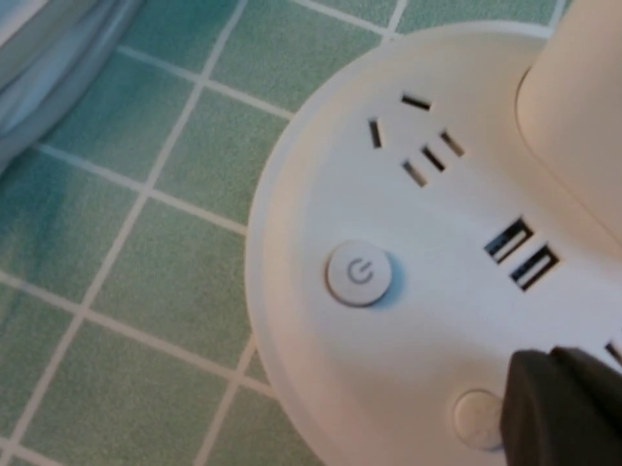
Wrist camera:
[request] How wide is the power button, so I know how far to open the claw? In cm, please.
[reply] 1.5 cm
